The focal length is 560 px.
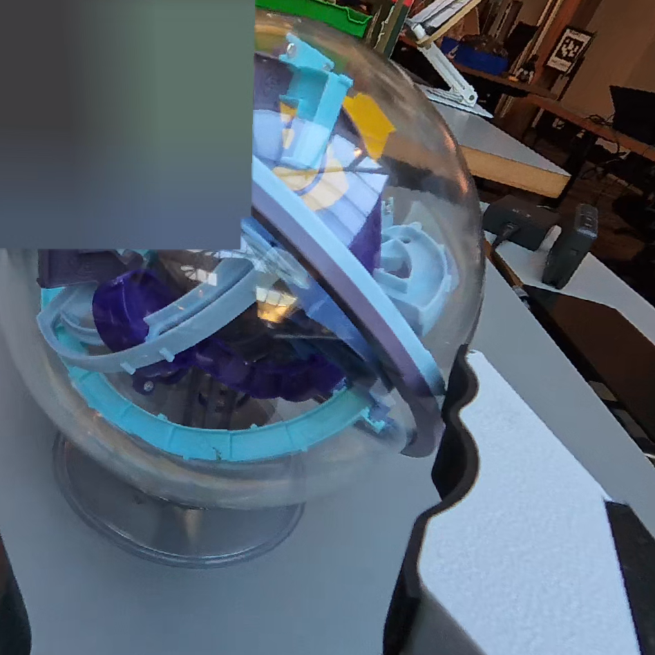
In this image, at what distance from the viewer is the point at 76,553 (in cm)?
17.7

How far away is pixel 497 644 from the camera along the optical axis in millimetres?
66

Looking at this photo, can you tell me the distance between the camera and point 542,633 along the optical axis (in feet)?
0.224

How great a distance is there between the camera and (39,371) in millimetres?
138

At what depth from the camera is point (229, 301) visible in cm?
12.0

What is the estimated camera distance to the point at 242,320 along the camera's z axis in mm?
126

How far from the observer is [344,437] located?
146 millimetres

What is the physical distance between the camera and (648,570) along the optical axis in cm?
8.0
